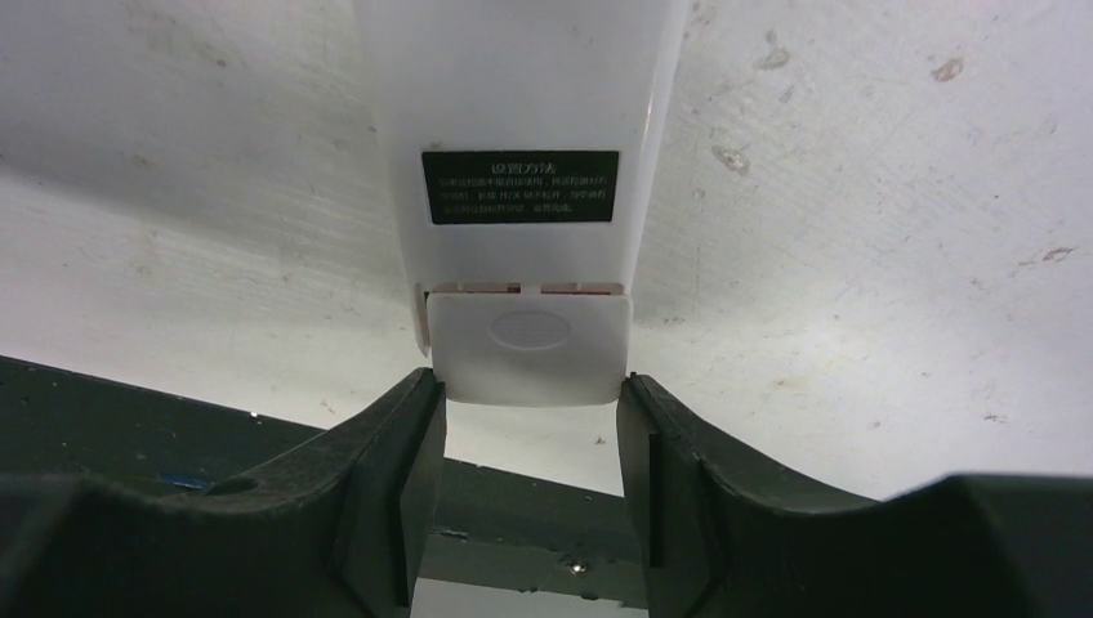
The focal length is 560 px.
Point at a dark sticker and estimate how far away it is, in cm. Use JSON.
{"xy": [499, 186], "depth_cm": 10.8}
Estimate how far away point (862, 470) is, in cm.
24.4
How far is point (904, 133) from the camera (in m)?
0.123
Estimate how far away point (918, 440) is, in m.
0.226
